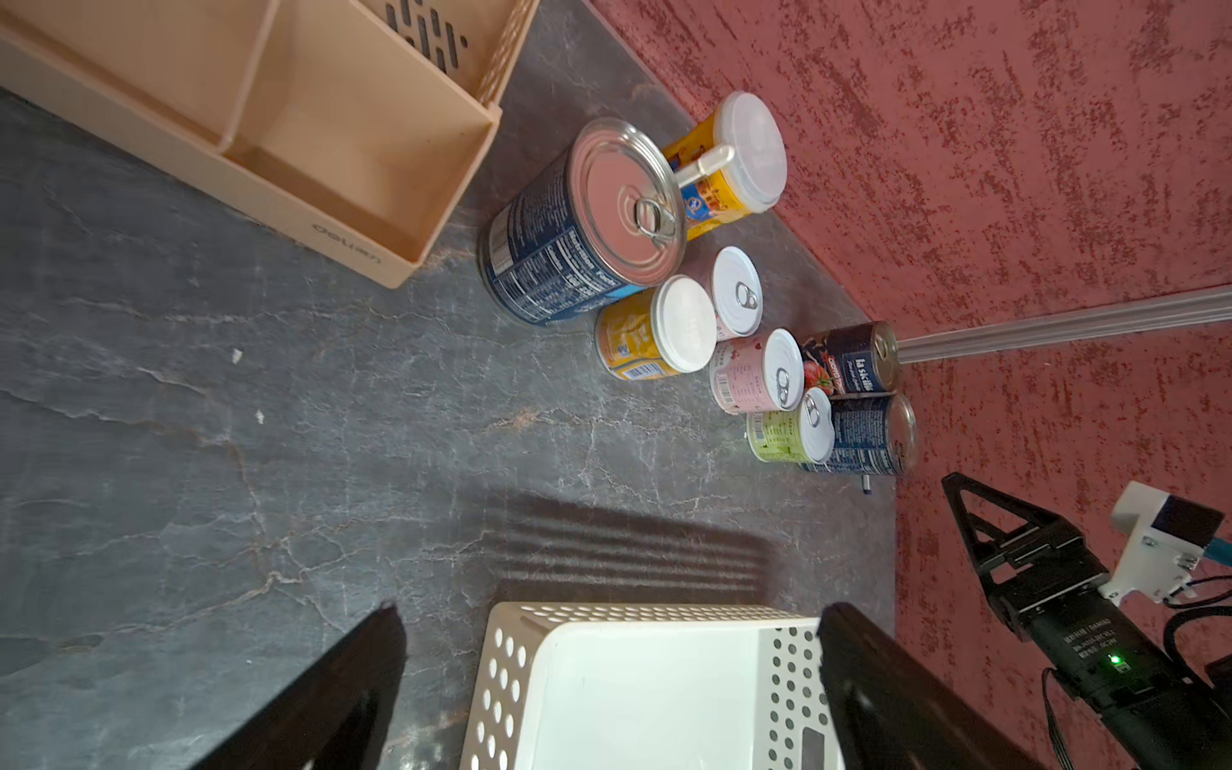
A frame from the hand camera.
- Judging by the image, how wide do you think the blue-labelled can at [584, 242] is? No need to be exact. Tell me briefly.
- Probably around 8 centimeters.
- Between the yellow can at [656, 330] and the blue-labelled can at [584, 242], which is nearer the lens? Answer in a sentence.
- The blue-labelled can is closer.
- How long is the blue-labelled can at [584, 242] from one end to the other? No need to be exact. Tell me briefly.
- Around 13 centimeters long.
